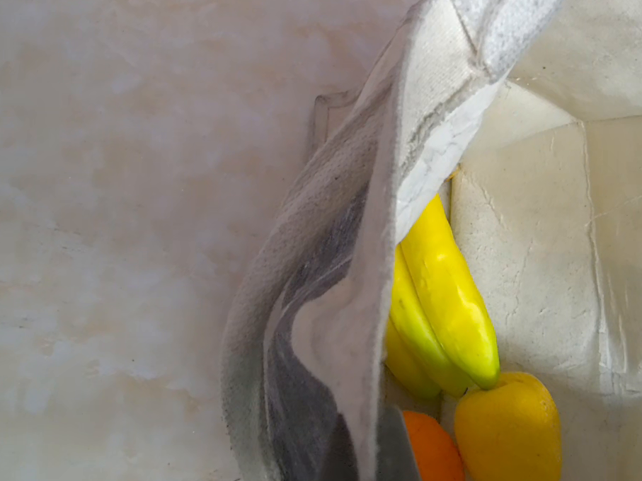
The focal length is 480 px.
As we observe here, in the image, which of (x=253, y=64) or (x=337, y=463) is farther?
(x=253, y=64)

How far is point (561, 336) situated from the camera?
33.2 centimetres

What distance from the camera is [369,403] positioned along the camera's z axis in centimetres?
8.2

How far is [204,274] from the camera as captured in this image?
344 mm

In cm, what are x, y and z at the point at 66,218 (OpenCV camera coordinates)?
(-16.6, -1.6, 33.0)

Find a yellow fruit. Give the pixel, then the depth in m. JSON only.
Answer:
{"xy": [508, 438], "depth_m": 0.282}

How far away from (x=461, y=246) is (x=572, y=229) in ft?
0.263

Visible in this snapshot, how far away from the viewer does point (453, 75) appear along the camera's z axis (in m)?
0.121

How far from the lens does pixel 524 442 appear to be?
27.8 cm

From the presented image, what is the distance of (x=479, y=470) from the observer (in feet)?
0.963

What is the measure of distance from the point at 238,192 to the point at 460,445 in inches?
8.73

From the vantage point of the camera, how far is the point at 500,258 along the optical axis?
0.350 meters

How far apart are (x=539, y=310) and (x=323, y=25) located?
29.7 centimetres

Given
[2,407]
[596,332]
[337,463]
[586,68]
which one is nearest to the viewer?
[337,463]

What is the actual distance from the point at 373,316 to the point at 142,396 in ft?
0.874

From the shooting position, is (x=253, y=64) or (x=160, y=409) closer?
(x=160, y=409)

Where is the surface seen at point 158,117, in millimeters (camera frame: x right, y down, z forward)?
(-122, -89, 364)

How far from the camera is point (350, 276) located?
0.329 ft
